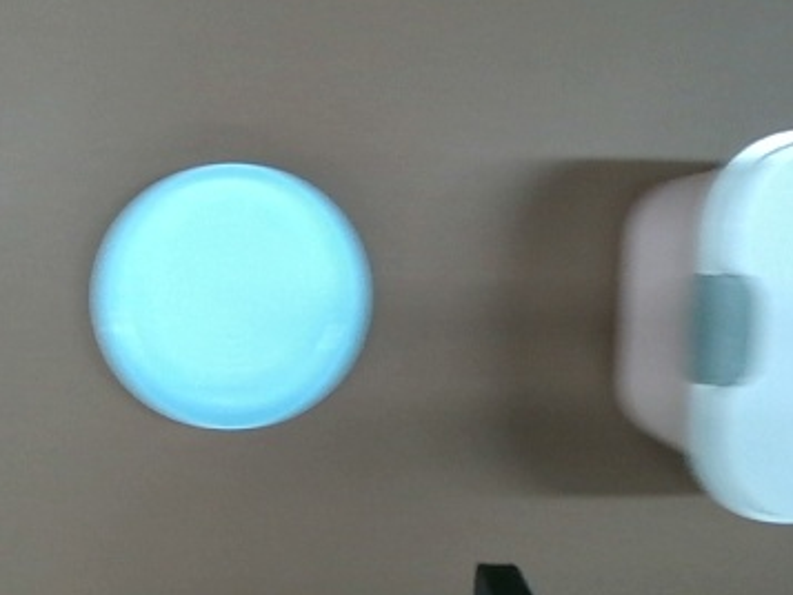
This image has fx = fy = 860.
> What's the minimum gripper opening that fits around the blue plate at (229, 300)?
~19.6 cm
